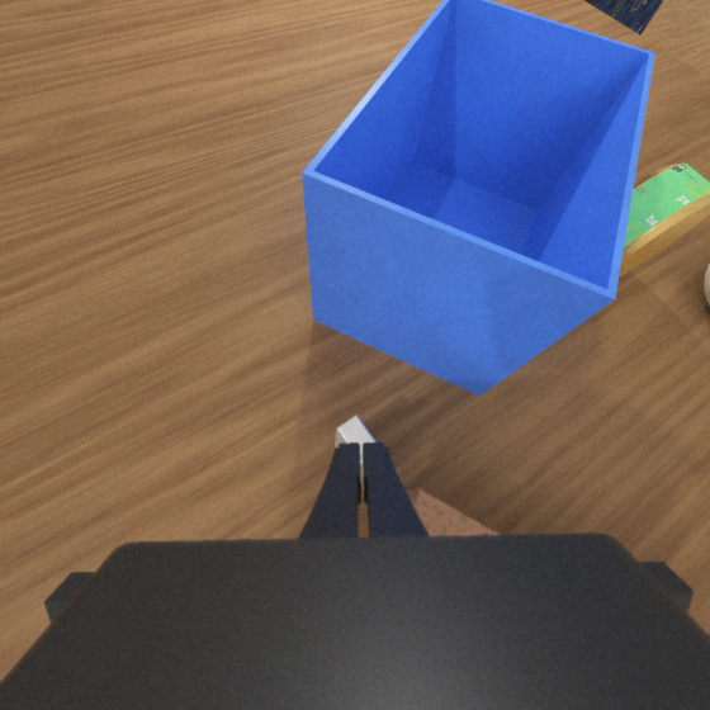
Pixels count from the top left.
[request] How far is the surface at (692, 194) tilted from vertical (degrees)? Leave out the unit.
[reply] 80
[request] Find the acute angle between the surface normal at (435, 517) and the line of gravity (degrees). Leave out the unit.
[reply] 0
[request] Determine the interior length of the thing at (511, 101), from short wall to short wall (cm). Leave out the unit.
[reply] 18.5
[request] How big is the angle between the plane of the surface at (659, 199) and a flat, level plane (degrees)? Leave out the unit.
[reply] 31
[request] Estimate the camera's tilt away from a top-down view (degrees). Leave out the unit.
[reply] 24
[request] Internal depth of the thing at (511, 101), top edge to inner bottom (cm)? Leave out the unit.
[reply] 11.4
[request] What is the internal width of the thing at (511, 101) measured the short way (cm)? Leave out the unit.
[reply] 12.0
